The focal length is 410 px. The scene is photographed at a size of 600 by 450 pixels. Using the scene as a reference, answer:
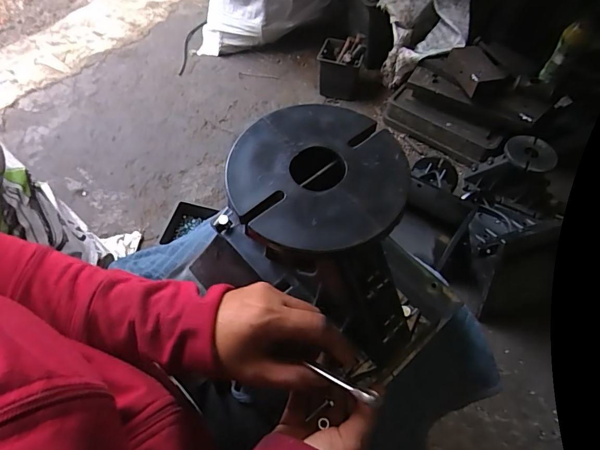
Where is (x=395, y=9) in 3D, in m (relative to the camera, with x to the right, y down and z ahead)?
(0.282, -0.641, 1.205)

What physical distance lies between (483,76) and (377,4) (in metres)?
0.391

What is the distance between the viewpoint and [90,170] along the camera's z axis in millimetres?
1126

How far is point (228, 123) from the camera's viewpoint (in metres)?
1.231

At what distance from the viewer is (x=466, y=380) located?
0.444 metres

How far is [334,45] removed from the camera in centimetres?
128.0

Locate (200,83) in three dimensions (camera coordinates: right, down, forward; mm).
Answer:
(-332, -473, 1356)

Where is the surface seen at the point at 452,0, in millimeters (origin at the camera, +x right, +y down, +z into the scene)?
(460, -677, 1225)

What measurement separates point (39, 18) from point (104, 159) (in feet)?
3.633

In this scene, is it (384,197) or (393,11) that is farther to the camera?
(393,11)

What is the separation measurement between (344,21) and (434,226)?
890mm

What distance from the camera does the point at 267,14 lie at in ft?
4.413

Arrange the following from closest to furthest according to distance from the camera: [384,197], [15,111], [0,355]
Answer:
[0,355], [384,197], [15,111]

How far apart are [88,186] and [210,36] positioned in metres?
0.719

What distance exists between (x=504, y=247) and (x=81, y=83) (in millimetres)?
1342

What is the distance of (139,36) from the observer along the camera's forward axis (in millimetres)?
1498

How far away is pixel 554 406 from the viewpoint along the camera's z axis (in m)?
0.811

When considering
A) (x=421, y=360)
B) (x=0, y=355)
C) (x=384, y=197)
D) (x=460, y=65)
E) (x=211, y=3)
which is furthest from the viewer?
(x=211, y=3)

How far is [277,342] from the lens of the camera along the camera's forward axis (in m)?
0.300

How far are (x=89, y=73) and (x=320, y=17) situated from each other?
0.814 meters

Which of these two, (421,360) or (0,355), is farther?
(421,360)

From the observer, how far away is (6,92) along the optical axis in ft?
4.450

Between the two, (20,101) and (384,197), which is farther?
(20,101)
